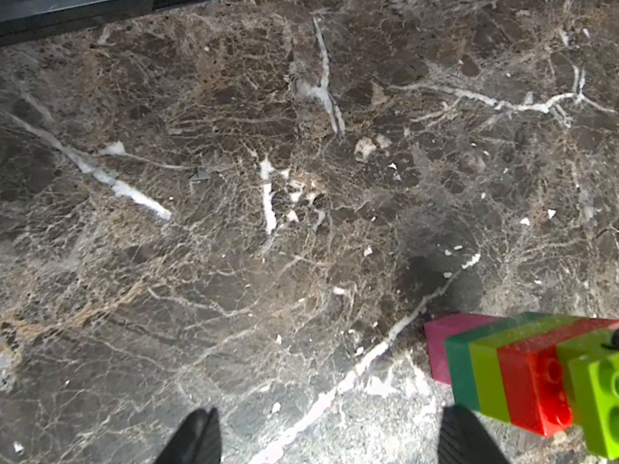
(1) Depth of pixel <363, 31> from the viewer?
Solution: About 30.3 centimetres from the camera.
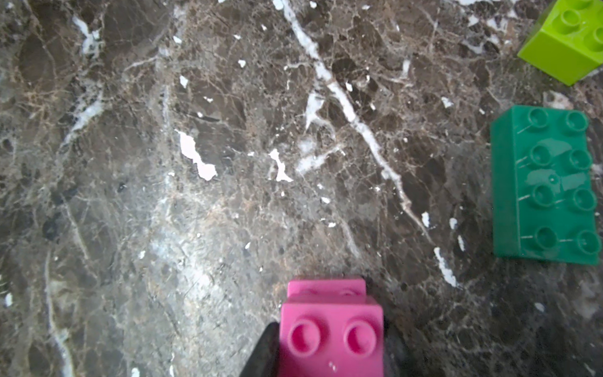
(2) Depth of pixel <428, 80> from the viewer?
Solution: About 14.0 centimetres from the camera.
